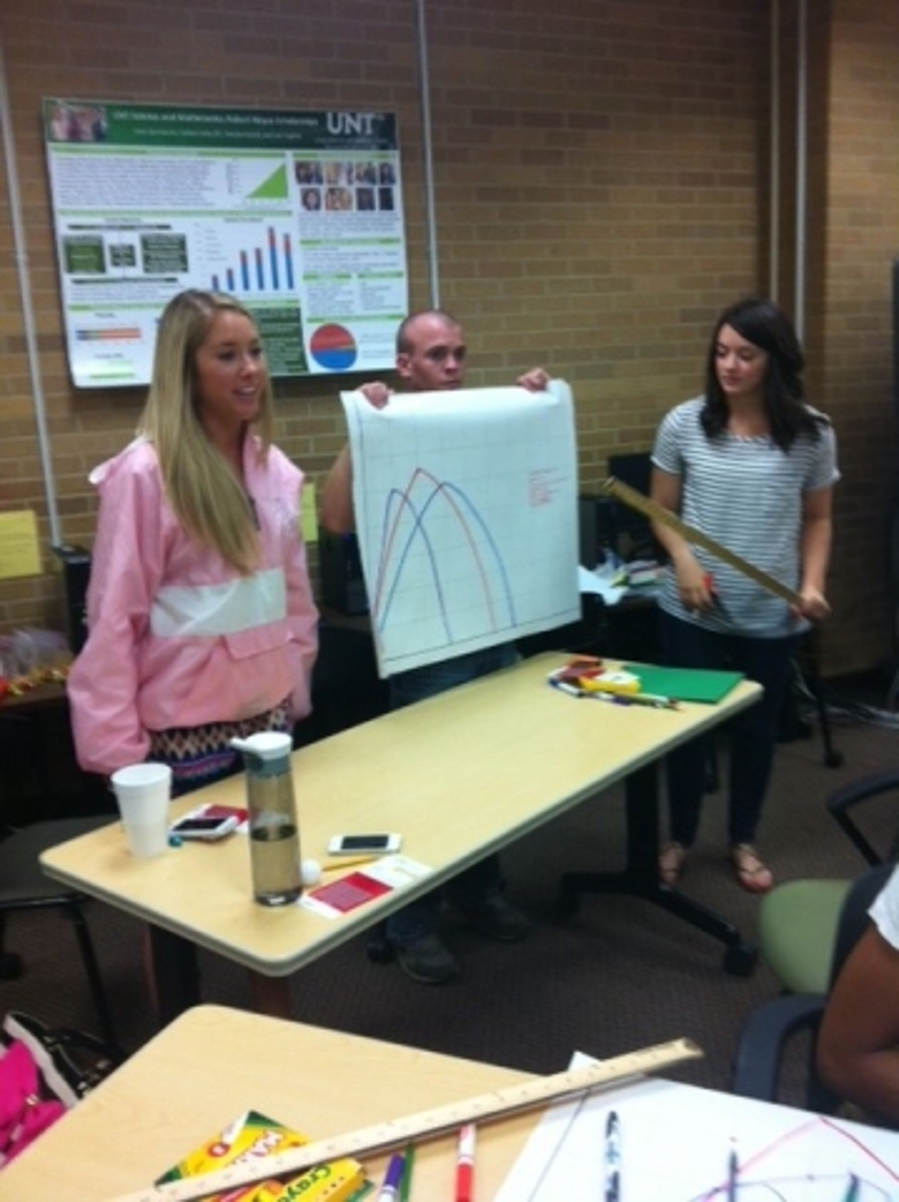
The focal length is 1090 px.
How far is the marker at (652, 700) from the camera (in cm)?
229.3
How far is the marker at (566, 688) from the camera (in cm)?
239.8
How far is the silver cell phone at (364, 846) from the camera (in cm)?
165.2
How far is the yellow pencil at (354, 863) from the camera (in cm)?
160.3
